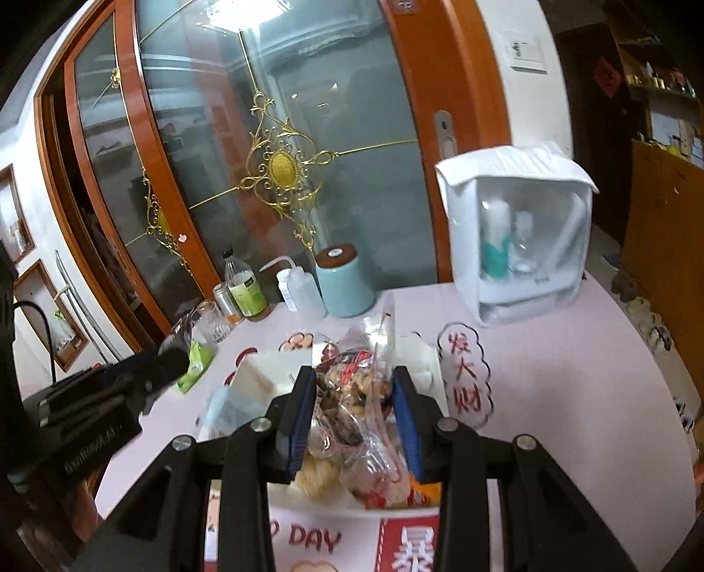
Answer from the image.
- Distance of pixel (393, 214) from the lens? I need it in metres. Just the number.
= 0.565
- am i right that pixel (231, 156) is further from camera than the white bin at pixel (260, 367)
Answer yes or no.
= yes
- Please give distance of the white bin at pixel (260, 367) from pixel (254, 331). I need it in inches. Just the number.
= 8.4
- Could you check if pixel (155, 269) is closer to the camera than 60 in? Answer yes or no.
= yes
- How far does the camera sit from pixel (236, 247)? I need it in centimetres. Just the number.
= 66.4
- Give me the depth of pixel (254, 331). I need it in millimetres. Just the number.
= 633
